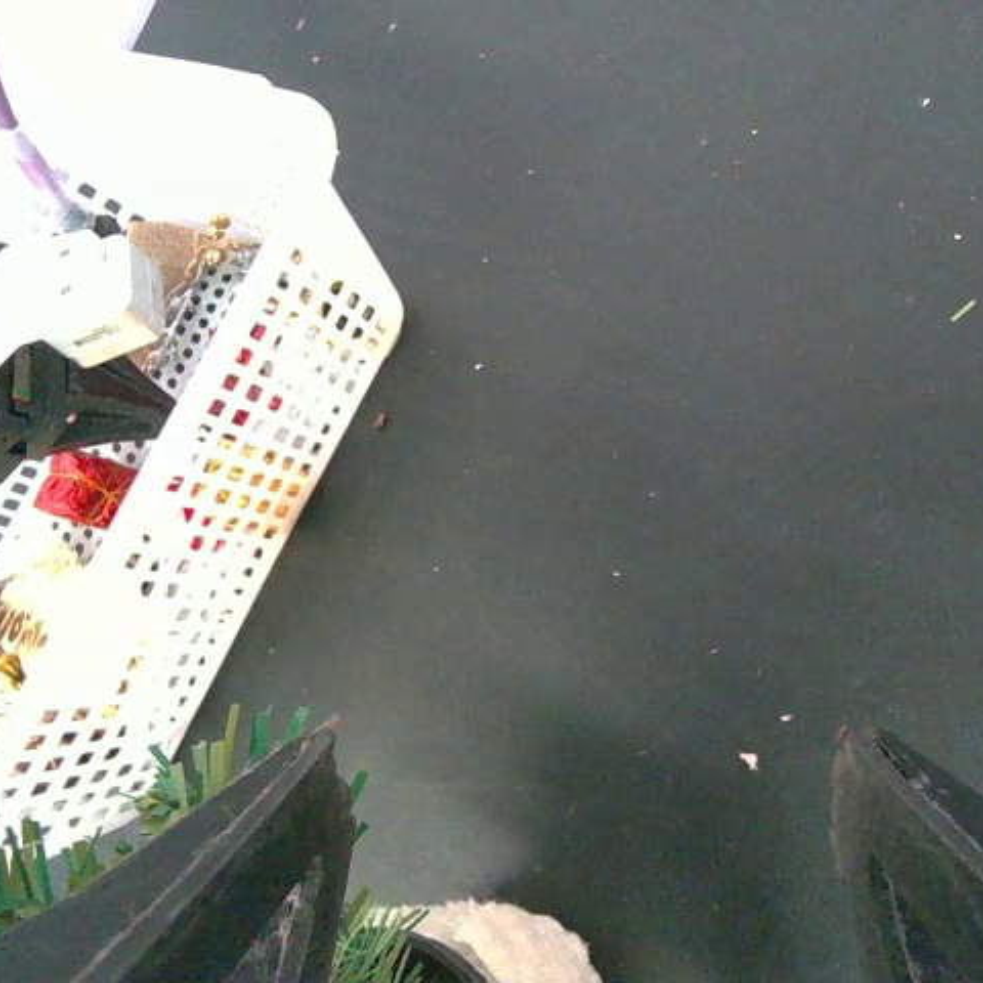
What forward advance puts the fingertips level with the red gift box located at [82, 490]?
287 millimetres
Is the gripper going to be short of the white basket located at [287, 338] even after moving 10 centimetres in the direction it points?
Yes
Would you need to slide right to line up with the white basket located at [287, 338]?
No
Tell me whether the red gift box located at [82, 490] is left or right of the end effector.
Left
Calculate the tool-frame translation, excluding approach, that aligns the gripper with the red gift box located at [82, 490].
Left: 255 millimetres, then down: 103 millimetres
